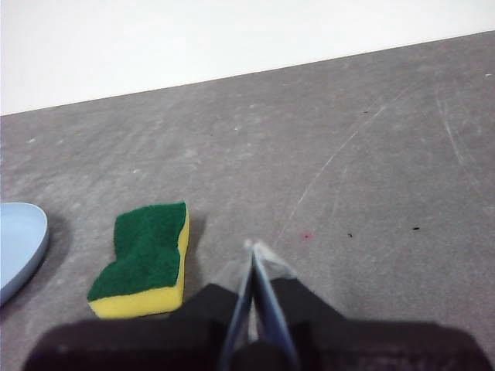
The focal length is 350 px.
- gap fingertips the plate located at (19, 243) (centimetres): 34.7
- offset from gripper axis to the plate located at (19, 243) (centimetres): left: 24.8 / down: 12.1
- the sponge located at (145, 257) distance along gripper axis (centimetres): 11.8
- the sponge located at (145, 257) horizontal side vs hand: left
